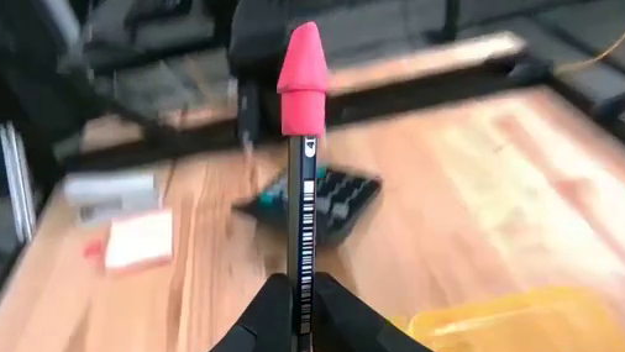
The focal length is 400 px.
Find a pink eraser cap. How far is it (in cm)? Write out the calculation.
Pixel: (302, 85)
Edge pixels: (279, 79), (326, 79)
Span in the image = 326 - 279 = 47 px
Physical span ~ 1.1 cm
Depth = focal length * physical span / span in the image = 400 * 1.1 / 47 = 9.4 cm
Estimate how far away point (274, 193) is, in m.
0.45
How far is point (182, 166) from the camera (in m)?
0.57
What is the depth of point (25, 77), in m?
0.49
